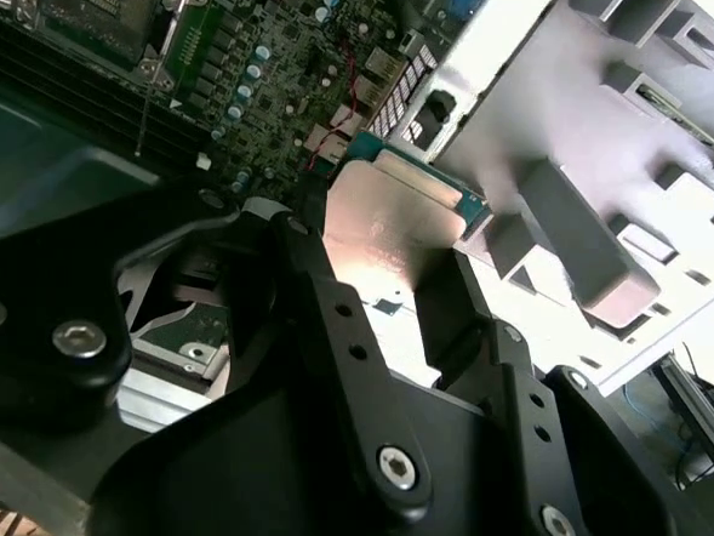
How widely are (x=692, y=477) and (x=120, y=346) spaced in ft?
8.225

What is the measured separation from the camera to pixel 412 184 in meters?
0.138

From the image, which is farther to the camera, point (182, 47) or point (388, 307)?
point (182, 47)

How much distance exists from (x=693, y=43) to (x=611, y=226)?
0.437 ft

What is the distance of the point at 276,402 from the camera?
7.2 centimetres

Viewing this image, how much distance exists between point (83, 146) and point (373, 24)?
203 mm

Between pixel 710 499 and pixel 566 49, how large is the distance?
2.473 metres

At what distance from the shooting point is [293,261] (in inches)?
3.83

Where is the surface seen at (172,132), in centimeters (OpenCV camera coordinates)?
(-12.0, -8.8, 31.0)

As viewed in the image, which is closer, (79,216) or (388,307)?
(79,216)

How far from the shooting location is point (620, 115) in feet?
1.055

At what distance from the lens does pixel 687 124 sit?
1.001 ft

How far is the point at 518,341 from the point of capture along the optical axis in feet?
0.387

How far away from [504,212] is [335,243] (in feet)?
0.820

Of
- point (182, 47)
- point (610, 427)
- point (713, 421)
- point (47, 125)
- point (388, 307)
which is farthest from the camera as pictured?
point (713, 421)

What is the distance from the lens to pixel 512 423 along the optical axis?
0.276 ft

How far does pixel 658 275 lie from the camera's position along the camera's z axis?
15.81 inches

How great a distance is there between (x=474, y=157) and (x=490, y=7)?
206 millimetres

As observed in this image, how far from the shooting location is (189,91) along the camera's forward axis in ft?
0.972

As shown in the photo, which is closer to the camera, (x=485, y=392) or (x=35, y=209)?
(x=485, y=392)

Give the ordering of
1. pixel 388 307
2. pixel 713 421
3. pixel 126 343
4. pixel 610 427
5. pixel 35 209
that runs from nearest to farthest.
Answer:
pixel 126 343 → pixel 610 427 → pixel 388 307 → pixel 35 209 → pixel 713 421

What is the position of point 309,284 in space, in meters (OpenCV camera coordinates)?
(-0.009, 0.003, 0.089)

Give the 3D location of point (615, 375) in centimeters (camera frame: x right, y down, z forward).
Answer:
(25.4, 10.5, 47.6)
